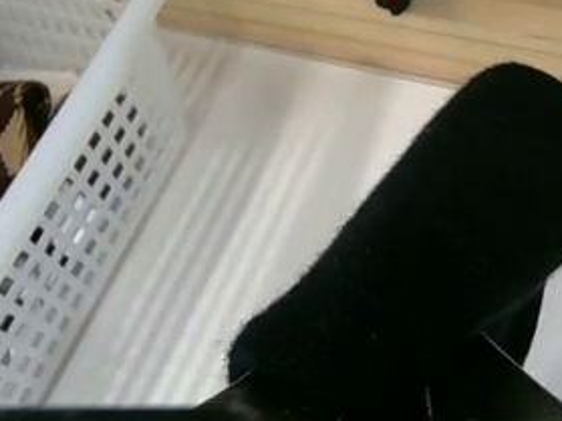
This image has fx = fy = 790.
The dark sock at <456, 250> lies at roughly 102 mm from the camera.
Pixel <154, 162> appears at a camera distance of 374 mm.
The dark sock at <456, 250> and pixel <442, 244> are 2 mm apart.
